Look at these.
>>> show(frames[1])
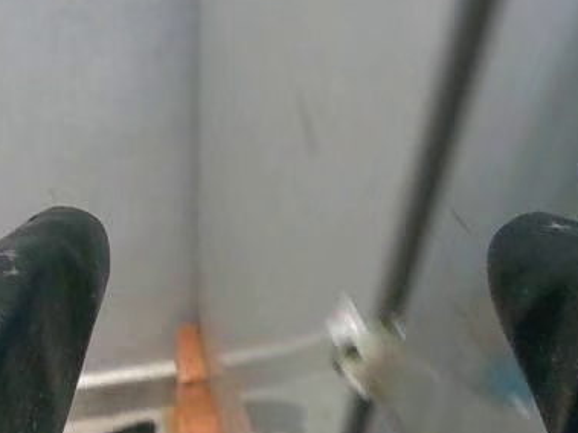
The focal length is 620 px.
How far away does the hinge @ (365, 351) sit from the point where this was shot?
9.6 in.
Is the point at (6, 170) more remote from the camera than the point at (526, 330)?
Yes.
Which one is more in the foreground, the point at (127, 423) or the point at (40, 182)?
The point at (40, 182).
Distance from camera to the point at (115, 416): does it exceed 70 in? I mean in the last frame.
No.
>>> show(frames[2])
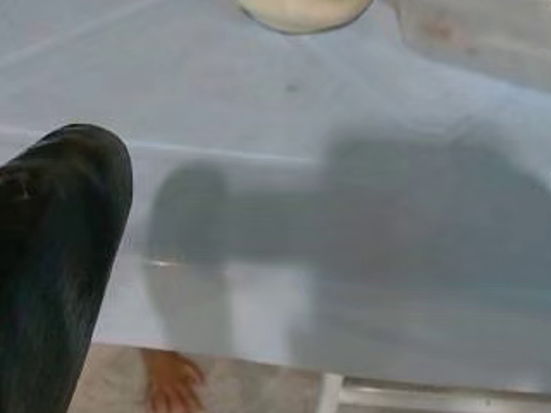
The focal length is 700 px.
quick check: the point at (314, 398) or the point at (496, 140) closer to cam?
The point at (496, 140).
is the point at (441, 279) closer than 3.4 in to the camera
No.
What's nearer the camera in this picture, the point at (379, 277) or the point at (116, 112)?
The point at (379, 277).
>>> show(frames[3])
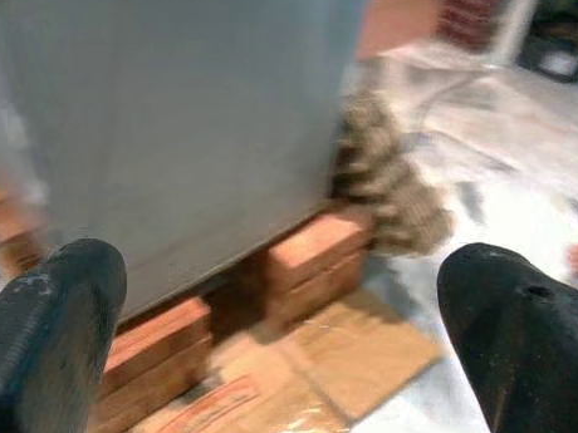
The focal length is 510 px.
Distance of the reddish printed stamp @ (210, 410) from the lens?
32.6 in.
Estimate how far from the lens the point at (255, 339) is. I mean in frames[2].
7.3 in.
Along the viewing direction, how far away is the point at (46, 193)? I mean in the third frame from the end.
26.1 in.
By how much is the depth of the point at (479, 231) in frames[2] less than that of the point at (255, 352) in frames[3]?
28.8 in.
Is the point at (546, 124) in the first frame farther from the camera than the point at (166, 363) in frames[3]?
No.
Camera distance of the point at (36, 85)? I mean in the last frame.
16.3 in.
